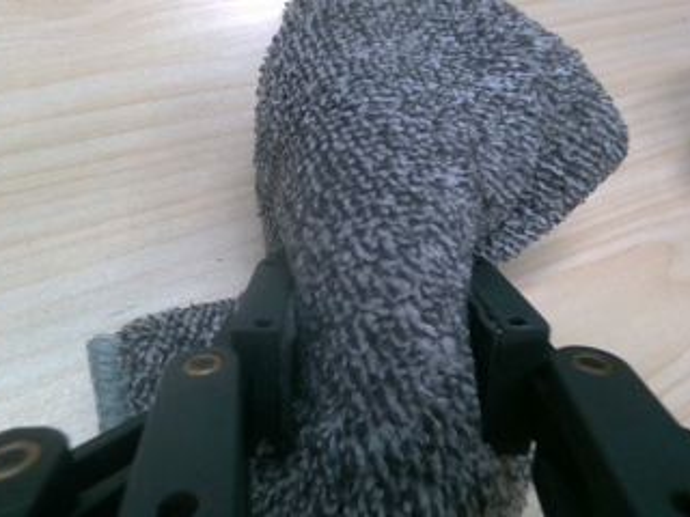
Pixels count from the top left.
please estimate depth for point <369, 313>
About 2.9 in.
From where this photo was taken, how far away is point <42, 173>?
The depth is 5.0 in.
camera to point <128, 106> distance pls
Estimated at 5.5 in.
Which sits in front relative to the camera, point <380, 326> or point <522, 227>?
Pretty sure it's point <380, 326>.
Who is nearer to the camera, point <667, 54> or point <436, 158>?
Point <436, 158>, it seems.
